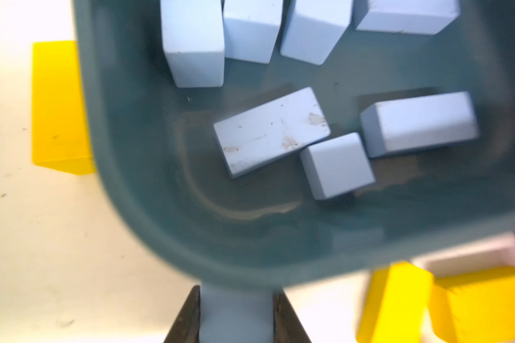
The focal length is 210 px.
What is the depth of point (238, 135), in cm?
11.2
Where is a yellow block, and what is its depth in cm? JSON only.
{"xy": [55, 104], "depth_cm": 9.5}
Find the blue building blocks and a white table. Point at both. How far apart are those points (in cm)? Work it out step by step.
Blue building blocks: pixel (271, 128), depth ≈ 11.4 cm
White table: pixel (11, 237), depth ≈ 11.2 cm
Offset across the image ≈ 15.3 cm
Depth offset = 11.4 − 11.2 = 0.2 cm
Distance = √(offset across the image² + depth offset²) = √(15.3² + 0.2²) = 15.3 cm
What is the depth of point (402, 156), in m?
0.133
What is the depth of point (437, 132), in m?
0.121
